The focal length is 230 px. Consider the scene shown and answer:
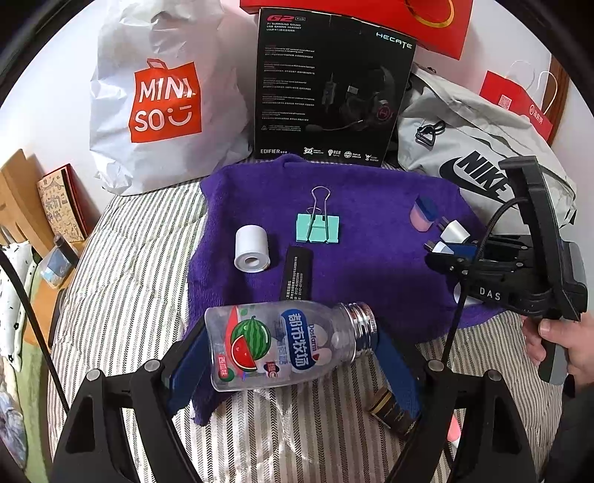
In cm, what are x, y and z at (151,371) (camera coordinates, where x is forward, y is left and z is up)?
(6.4, 5.2, -4.2)

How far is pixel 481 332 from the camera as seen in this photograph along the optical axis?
173mm

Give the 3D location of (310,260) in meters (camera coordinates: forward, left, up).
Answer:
(0.200, -0.015, -0.002)

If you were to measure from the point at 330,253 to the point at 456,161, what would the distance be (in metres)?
0.255

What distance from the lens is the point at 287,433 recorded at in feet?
0.406

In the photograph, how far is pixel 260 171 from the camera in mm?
242

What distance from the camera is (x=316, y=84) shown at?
231 mm

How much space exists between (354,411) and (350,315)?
3.63 inches

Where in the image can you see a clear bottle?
(286, 344)

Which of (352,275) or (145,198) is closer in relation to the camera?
(352,275)

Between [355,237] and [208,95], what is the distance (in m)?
0.214

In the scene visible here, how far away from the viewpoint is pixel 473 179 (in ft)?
0.816

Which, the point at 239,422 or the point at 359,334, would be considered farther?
the point at 239,422

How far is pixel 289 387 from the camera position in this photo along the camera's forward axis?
0.476 feet

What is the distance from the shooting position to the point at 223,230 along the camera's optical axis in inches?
7.55

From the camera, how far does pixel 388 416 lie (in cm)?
12.4

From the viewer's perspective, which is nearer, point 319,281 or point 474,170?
point 319,281

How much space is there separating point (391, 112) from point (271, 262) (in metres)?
0.277
